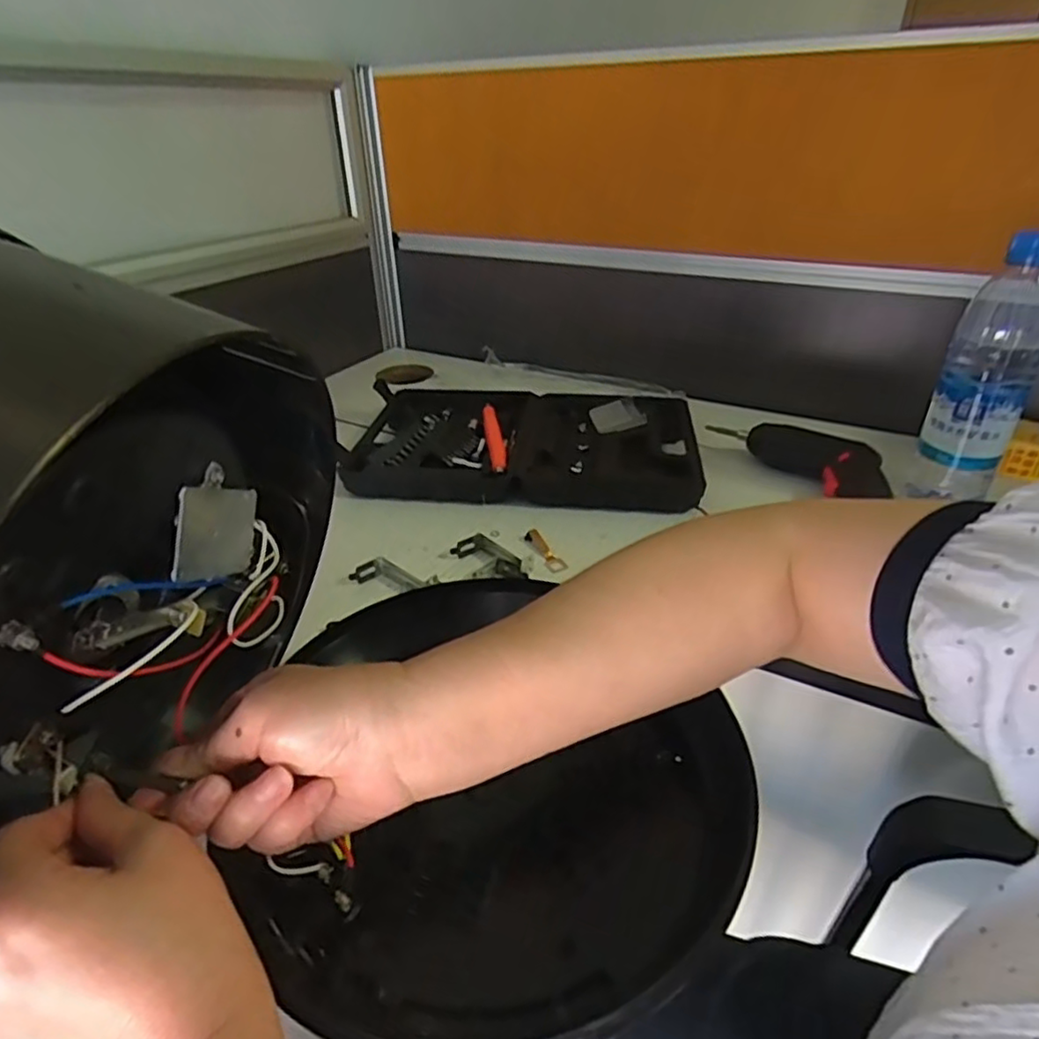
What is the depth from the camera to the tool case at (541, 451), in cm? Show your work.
Edge pixels: (341, 448), (703, 464)
Physical size across the line of sight: about 37.6 cm
Size in pixels = sqrt((703 - 341)^2 + (464 - 448)^2) = 362 px
Focal length: about 640 px
Depth = focal length * physical size / size in pixels = 640 * 37.6 / 362 = 66.5 cm
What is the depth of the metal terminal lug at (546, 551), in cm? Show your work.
Edge pixels: (527, 531), (562, 571)
Physical size across the line of sight: about 4.4 cm
Size in pixels = sqrt((562 - 527)^2 + (571 - 531)^2) = 53 px
Depth = focal length * physical size / size in pixels = 640 * 4.4 / 53 = 53.1 cm
